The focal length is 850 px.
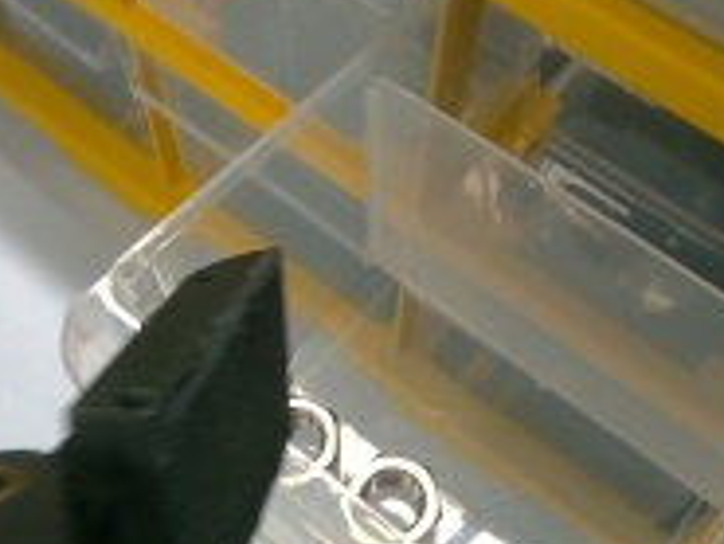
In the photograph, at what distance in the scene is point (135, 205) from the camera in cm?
37.7

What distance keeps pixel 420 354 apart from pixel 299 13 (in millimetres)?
139

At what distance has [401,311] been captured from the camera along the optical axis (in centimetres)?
30.6

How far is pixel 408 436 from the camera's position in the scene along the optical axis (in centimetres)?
33.3

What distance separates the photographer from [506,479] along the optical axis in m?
0.322

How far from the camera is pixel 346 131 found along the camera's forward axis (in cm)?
17.6

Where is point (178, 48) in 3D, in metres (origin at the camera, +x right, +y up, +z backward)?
(-0.057, 0.071, -0.278)

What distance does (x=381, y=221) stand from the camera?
0.202m

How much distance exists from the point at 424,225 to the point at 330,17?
0.064 metres

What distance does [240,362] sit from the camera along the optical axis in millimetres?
85

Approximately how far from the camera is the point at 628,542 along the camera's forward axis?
0.979ft

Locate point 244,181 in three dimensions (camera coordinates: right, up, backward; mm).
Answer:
(-20, 16, -155)

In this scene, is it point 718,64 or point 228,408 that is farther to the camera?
point 718,64

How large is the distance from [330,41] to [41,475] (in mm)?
176

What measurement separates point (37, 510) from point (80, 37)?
27.0cm

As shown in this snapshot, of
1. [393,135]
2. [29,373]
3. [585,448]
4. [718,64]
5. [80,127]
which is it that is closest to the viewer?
[718,64]

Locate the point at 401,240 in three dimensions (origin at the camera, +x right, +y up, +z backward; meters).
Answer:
(0.010, 0.007, -0.203)

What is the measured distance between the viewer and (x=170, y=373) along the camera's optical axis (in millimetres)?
75

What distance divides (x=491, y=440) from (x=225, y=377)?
25.7 centimetres

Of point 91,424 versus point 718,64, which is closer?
point 91,424

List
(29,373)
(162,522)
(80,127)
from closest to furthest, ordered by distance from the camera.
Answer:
(162,522) → (29,373) → (80,127)

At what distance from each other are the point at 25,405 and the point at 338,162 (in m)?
0.212
